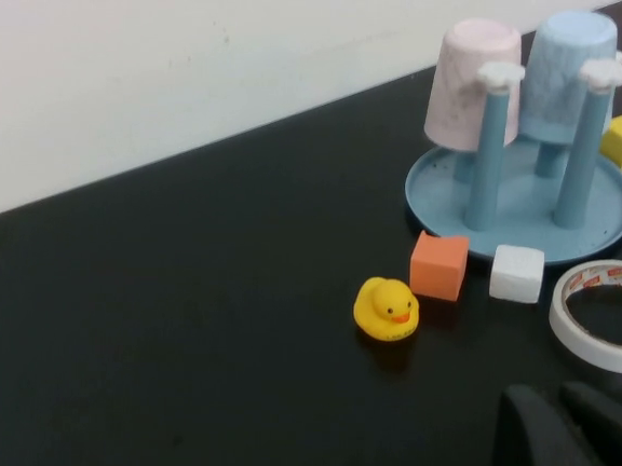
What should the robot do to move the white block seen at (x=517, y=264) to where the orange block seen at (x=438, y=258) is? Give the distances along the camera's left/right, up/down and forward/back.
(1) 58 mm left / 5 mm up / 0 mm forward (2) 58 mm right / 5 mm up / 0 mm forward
1
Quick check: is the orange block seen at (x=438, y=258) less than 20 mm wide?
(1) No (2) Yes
1
